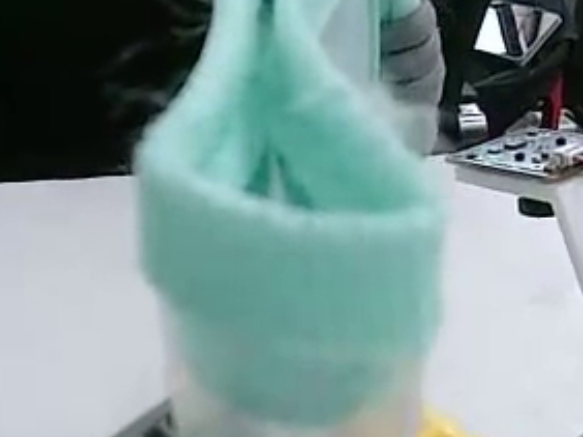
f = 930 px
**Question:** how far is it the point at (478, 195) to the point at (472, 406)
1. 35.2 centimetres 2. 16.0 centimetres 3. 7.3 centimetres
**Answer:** 2

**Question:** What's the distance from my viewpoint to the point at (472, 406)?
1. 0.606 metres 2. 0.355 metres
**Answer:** 2

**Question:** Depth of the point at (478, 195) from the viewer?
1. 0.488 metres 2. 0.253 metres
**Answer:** 1

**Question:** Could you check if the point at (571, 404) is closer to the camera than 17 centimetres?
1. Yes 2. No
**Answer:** 2

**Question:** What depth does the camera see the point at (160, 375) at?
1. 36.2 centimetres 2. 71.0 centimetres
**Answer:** 1

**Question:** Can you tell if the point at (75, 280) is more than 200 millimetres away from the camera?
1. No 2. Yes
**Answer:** 2

